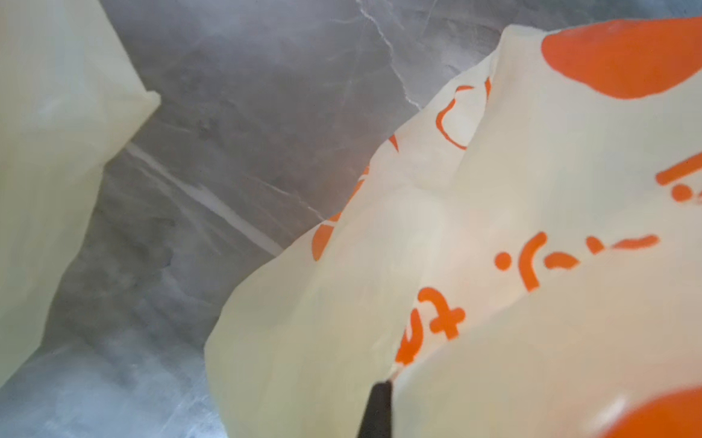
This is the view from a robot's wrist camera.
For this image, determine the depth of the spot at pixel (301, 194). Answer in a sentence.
The depth is 17.2 cm.
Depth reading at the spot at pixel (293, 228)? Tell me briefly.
Close to 17.1 cm.
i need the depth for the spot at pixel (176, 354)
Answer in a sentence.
That's 15.8 cm.
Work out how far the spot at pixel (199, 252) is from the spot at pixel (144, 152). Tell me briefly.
Around 3.9 cm, point to point.
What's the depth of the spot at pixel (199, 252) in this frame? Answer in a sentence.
It's about 16.0 cm away.
